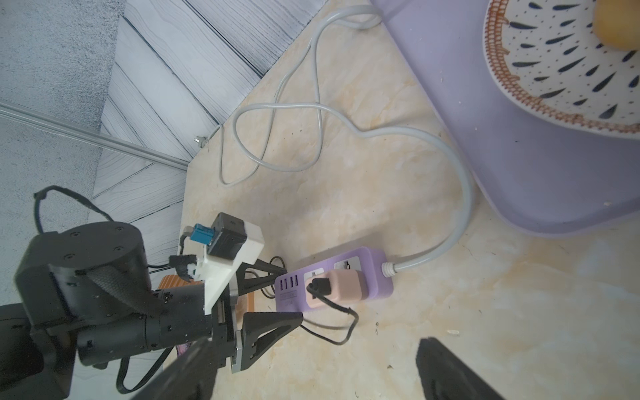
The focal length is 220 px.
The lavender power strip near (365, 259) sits 9 inches from the camera.
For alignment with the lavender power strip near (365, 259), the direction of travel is right.
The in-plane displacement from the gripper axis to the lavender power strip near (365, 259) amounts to 2 inches to the right and 2 inches down.
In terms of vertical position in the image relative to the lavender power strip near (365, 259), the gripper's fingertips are further down.
